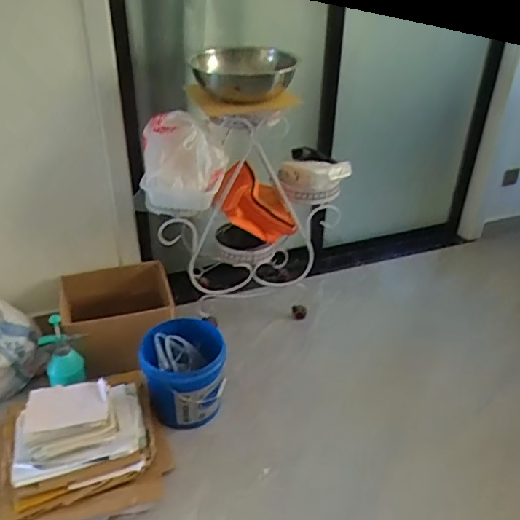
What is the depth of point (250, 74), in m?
1.61
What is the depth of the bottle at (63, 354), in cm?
165.6
